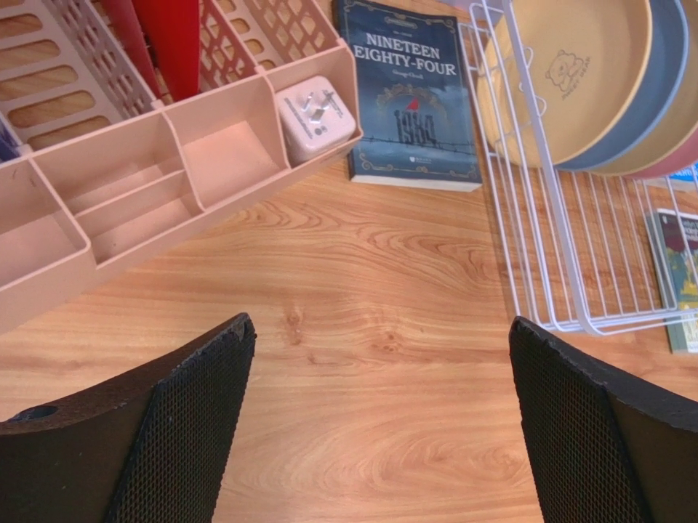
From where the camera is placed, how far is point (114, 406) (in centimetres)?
8.0

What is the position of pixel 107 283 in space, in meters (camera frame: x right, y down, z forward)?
(-0.177, 0.016, 0.358)

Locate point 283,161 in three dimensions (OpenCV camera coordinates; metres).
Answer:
(-0.052, -0.081, 0.390)

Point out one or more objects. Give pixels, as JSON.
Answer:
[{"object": "rack", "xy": [566, 319]}]

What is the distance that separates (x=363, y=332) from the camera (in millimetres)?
425

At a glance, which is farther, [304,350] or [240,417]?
[304,350]

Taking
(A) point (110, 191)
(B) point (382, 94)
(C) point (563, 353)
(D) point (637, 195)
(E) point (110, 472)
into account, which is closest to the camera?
(E) point (110, 472)

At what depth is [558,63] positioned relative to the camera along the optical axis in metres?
0.465

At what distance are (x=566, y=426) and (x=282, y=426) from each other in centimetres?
31.1

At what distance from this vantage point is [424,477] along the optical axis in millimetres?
409

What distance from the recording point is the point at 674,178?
0.647 meters

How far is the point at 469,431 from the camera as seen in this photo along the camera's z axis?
1.438 feet

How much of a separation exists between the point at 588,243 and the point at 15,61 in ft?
1.974

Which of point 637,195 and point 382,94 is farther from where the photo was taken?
point 637,195

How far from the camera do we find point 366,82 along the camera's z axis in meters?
0.481

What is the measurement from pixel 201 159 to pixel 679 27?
424 mm

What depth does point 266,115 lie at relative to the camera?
376mm

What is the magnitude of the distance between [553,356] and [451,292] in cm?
37.1
